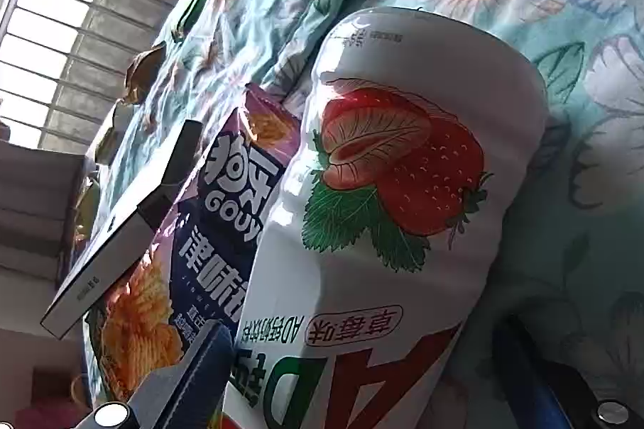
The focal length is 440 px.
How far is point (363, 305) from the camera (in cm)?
9.3
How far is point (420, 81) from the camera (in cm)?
9.0
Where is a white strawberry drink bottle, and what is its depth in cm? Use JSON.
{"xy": [423, 120], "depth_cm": 9.1}
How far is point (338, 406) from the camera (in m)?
0.096
